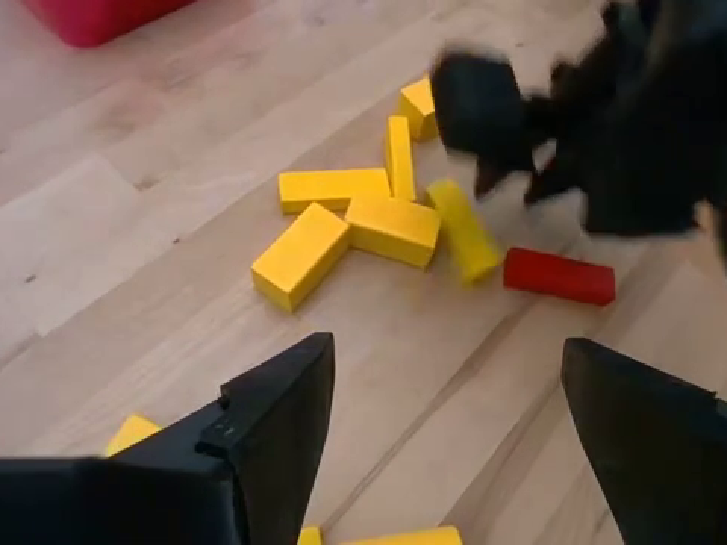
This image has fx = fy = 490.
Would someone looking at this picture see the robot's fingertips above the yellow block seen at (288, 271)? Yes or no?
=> no
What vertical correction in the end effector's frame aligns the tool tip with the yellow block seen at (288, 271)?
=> down: 41 mm
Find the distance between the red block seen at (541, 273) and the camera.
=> 333 mm
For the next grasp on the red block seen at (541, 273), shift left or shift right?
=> right
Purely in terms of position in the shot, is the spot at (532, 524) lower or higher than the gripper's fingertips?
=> lower
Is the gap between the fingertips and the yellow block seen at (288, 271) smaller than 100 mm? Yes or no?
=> no
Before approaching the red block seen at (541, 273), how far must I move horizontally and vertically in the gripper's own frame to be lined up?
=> right: 83 mm, then down: 56 mm
